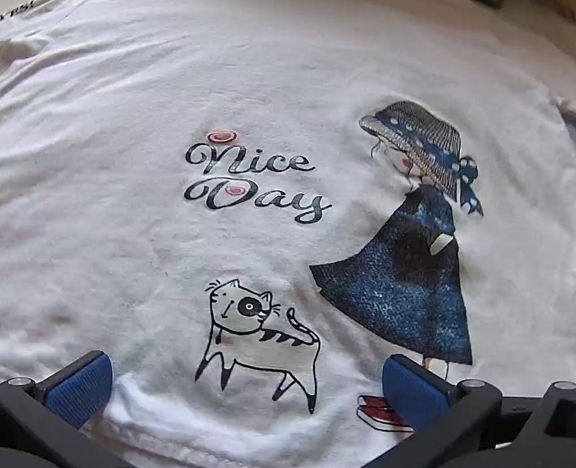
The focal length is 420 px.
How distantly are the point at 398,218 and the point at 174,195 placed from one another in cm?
10.3

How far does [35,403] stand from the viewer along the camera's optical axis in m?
0.070

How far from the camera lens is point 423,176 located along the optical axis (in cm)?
20.7

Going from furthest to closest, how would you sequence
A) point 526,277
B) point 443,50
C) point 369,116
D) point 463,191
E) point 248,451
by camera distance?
point 443,50, point 369,116, point 463,191, point 526,277, point 248,451

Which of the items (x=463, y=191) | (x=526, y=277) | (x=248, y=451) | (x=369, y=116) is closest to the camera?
(x=248, y=451)

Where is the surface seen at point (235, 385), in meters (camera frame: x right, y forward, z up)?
(-0.018, 0.138, -0.052)

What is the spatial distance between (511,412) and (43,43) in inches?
15.78

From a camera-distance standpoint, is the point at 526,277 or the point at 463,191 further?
the point at 463,191

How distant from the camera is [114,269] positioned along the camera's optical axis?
0.165 metres

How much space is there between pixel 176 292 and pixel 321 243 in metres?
0.062

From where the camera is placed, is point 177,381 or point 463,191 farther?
point 463,191

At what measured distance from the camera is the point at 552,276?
177 mm

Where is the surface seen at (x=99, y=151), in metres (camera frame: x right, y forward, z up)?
(-0.100, 0.208, 0.045)

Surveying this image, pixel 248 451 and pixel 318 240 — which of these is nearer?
pixel 248 451

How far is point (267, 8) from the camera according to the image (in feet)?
1.057

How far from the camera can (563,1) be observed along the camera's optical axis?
420 millimetres

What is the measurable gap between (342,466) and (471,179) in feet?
0.515

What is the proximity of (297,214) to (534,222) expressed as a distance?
127 mm

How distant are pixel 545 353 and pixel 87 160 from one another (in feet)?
0.791

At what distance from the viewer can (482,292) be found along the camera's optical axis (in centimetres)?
17.0

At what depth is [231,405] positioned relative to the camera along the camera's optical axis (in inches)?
5.25

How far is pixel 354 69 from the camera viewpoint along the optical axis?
0.262 metres

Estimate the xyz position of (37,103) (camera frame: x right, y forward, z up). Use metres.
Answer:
(-0.167, 0.241, 0.092)
